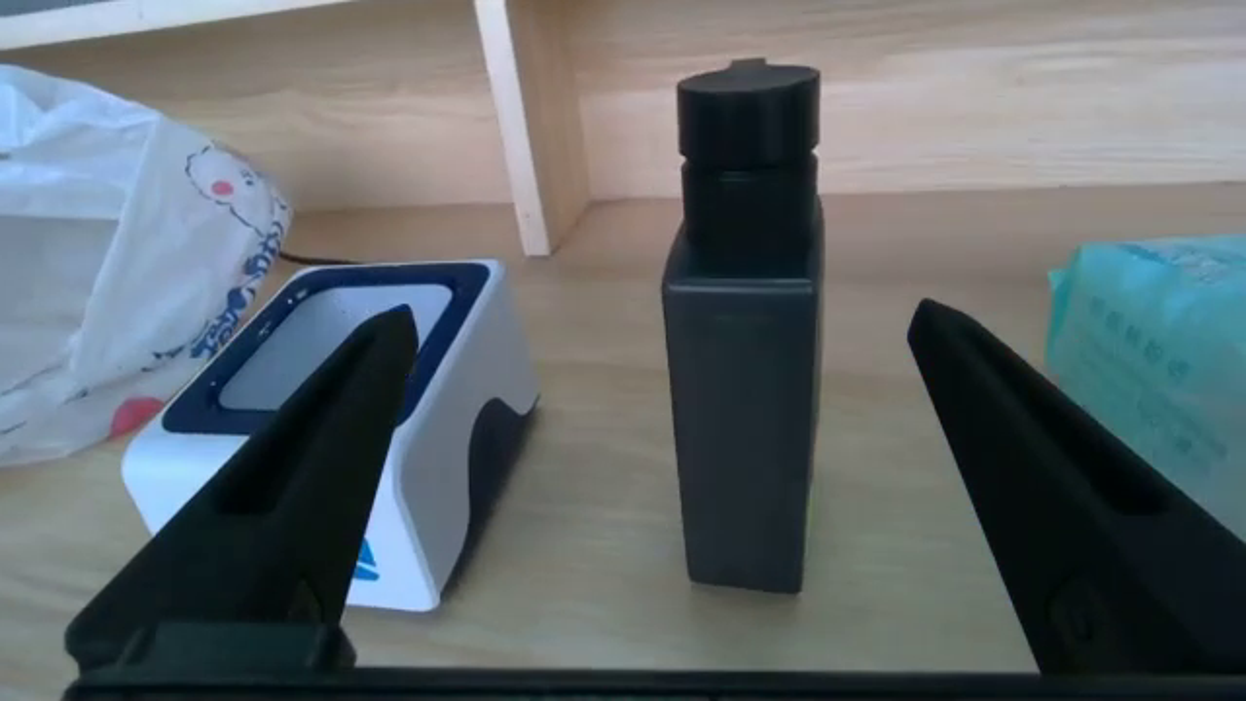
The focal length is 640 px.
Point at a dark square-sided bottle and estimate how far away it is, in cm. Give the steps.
Position in the image: (744, 332)
Opposite edges: (665, 323), (821, 327)
Apparent size = sqrt((821 - 665)^2 + (327 - 323)^2) = 156 px
Real size ≈ 3.5 cm
Depth = focal length * real size / apparent size = 640 * 3.5 / 156 = 14.4 cm
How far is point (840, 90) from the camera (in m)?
0.40
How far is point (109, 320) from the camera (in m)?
0.32
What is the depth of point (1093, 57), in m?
0.36
